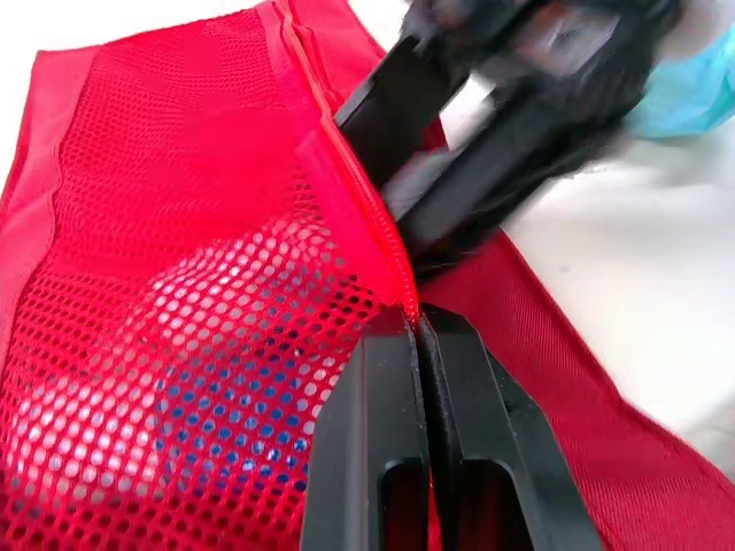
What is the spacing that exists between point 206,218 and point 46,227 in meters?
0.059

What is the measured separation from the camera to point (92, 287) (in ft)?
0.436

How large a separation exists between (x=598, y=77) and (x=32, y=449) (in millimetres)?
145

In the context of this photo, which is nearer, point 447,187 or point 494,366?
point 494,366

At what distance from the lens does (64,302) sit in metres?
0.130

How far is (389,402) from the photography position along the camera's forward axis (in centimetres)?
6.4

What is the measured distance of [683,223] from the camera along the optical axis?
0.564ft

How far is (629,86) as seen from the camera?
0.258ft

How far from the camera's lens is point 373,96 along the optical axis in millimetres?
127

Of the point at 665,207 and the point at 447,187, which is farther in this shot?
the point at 665,207

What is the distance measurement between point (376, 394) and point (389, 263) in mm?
40

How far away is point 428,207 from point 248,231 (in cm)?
6.1

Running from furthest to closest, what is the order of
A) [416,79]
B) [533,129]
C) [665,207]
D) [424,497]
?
[665,207] → [416,79] → [533,129] → [424,497]

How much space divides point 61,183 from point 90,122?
0.119 ft

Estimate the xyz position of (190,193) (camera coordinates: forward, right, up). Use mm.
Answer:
(153, -61, 28)

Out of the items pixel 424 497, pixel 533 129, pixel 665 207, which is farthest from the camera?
pixel 665 207

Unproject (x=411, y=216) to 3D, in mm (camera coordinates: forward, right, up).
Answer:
(98, 9, 13)

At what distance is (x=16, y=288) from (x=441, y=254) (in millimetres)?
131

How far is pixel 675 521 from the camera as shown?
10.5 centimetres

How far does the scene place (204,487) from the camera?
9.7cm

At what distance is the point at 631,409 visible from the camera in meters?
0.130

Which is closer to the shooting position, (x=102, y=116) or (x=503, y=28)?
(x=503, y=28)

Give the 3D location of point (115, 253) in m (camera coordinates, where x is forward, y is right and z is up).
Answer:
(0.142, -0.080, 0.007)
